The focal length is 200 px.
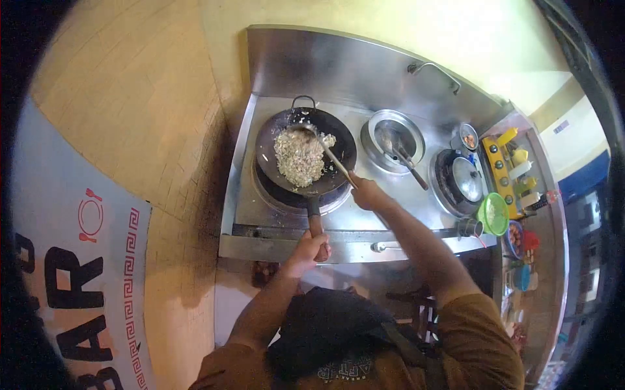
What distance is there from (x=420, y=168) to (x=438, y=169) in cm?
9.6

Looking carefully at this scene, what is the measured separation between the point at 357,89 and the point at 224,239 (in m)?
0.944

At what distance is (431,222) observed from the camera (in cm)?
79.5

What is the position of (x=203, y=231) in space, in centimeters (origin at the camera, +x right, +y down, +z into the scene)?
(-59.9, 20.3, 91.2)

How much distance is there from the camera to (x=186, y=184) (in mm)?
720

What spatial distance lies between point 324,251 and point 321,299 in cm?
29.1

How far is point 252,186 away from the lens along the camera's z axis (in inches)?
27.99

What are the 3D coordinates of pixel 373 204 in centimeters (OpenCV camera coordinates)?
(12.8, 2.6, 45.2)

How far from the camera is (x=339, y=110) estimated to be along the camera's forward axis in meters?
0.905

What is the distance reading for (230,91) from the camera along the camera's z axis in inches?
36.24

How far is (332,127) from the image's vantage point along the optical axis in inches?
29.49

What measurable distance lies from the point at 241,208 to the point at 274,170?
0.177 m

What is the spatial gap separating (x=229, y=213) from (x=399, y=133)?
84.8 centimetres

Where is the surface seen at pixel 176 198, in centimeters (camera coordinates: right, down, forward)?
(-55.5, 2.4, 64.4)

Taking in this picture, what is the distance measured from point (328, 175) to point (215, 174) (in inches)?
28.24

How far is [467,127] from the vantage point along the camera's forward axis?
0.880 meters

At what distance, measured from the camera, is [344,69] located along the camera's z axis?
0.937 metres

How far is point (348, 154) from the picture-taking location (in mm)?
707
